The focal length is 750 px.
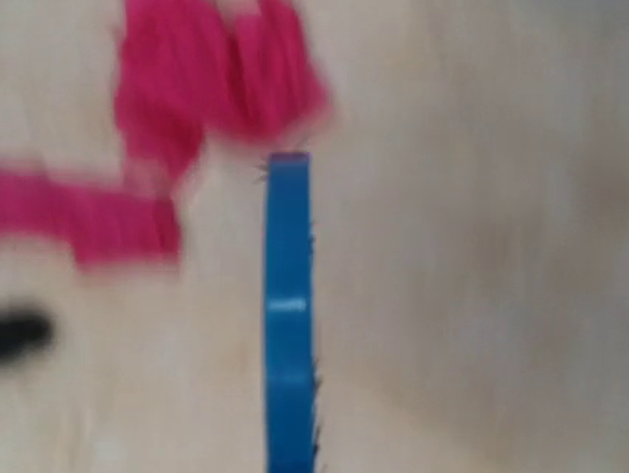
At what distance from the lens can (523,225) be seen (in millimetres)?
307

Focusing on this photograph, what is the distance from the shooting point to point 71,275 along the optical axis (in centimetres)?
28.7

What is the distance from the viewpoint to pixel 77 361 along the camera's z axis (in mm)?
281

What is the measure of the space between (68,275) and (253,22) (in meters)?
0.131

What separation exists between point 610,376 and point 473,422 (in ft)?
0.202

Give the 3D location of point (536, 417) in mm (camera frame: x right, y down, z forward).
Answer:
(88, 72, 292)

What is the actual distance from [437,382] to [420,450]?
2.7 cm

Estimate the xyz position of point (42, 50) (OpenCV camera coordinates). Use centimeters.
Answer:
(-11.7, -7.9, 30.4)

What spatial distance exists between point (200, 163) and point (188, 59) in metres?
0.042

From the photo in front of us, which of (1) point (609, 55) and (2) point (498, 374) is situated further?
(1) point (609, 55)

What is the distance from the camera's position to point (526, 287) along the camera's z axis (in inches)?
11.88

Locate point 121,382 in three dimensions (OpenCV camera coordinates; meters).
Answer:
(-0.073, 0.056, 0.281)

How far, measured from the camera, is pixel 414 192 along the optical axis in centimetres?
30.6

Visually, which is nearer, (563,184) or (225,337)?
(225,337)

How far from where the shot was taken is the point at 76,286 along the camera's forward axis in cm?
28.6

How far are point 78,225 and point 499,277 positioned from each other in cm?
17.0

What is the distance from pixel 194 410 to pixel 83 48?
0.517 feet

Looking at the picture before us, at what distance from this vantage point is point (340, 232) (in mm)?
300

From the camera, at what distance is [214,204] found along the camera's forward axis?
11.71 inches

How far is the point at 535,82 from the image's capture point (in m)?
0.321

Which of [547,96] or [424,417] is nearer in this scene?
[424,417]
